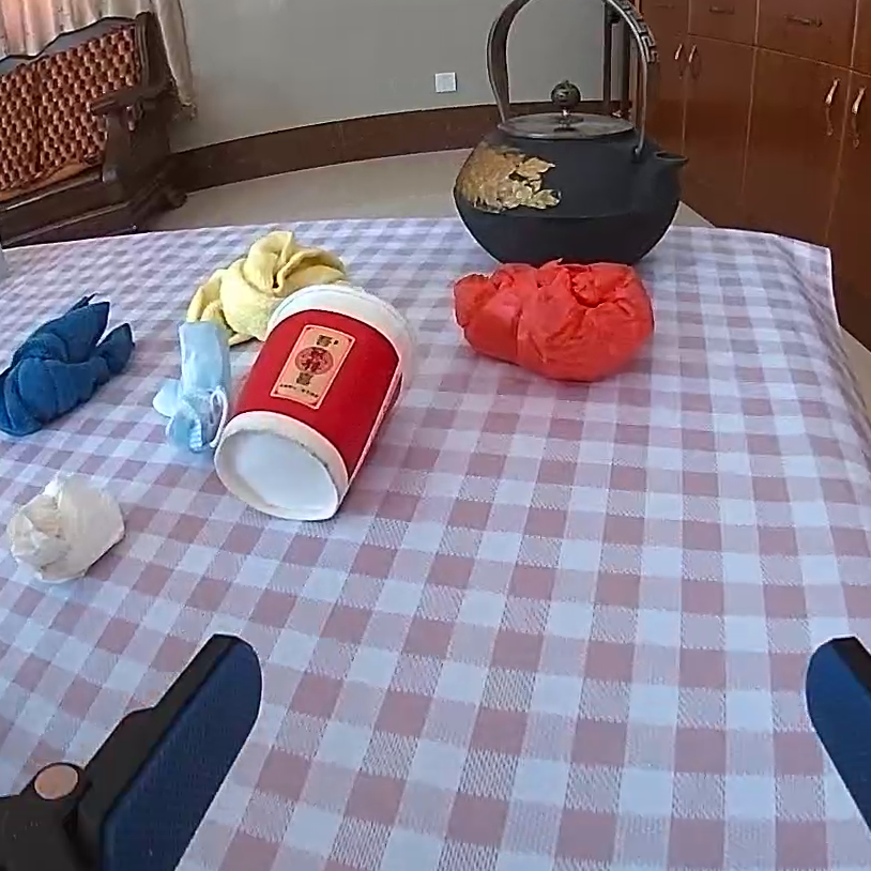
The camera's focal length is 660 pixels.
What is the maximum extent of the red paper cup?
98 mm
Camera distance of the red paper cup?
235 mm
